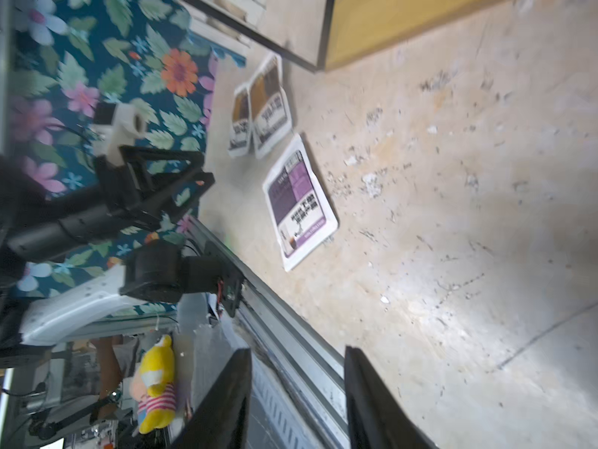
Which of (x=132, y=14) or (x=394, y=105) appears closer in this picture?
(x=394, y=105)

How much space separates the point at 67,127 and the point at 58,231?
46.6 cm

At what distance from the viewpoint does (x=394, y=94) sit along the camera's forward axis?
0.204 metres

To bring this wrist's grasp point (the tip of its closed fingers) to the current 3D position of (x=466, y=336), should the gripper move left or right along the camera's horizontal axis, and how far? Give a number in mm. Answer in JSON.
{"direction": "right", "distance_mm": 104}

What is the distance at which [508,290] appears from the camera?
0.142 m

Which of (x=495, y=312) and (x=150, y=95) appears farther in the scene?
(x=150, y=95)

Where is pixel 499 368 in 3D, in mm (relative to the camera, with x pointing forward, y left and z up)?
(144, -111, -74)

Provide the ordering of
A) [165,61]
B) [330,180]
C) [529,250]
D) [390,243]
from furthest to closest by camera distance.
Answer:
[165,61]
[330,180]
[390,243]
[529,250]

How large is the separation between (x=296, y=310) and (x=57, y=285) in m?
0.656

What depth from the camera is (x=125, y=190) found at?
0.246 meters

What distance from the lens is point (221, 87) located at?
57.7 centimetres

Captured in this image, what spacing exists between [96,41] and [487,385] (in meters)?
0.842

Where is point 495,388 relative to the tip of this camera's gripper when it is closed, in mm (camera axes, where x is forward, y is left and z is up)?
(49, -112, -36)

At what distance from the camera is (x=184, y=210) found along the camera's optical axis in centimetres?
32.5

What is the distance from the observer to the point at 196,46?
657 mm

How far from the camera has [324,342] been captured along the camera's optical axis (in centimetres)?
25.3

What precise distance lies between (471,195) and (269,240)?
9.60 inches

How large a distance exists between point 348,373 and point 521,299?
11.6 centimetres

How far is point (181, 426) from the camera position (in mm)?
654

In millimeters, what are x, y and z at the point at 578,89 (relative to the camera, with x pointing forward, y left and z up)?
(124, -134, 60)

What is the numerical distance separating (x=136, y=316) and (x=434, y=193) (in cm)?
83.3

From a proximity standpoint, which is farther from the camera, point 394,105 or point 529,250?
point 394,105

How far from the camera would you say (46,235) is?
253 millimetres

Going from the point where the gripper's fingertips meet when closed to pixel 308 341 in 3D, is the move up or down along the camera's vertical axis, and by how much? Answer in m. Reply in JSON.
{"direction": "down", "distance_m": 0.067}

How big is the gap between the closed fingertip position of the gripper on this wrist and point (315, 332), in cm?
17.8

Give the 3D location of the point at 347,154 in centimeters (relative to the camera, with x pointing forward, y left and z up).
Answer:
(24.2, -4.6, 6.3)

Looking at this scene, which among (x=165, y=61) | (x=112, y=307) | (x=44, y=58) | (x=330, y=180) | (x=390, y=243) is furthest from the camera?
(x=165, y=61)
